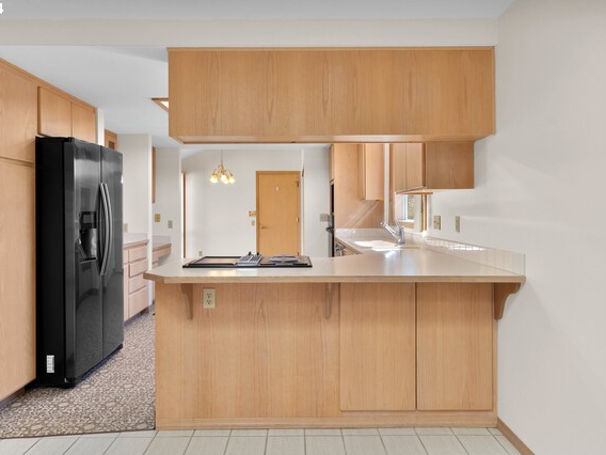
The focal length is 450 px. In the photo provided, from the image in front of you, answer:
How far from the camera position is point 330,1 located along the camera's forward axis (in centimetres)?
237

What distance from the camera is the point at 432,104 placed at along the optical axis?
2593 mm

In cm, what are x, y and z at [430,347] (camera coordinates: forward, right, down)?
(254, 71, 67)

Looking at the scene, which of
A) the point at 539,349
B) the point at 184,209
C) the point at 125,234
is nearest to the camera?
the point at 539,349

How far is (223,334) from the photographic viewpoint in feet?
8.32

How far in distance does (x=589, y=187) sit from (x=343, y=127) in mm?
1262

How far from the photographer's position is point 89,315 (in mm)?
3265

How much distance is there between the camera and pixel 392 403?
253 centimetres

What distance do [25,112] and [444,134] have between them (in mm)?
2665

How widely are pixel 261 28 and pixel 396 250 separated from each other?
2.01m

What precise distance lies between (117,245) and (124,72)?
1469mm

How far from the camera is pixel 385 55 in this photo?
2605 mm

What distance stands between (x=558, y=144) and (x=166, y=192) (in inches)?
206

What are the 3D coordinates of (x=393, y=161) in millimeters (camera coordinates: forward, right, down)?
(3967, 785, -571)

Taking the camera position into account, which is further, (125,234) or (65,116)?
(125,234)

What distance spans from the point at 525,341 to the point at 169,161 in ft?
17.1

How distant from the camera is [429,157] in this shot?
2787 mm

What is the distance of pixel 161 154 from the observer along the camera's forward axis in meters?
6.27

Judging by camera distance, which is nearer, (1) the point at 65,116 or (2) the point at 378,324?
(2) the point at 378,324

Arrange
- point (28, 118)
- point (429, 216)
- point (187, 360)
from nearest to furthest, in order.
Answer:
1. point (187, 360)
2. point (28, 118)
3. point (429, 216)

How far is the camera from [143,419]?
8.63 feet

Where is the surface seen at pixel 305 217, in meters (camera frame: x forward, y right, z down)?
(6.74, 0.04, -0.15)
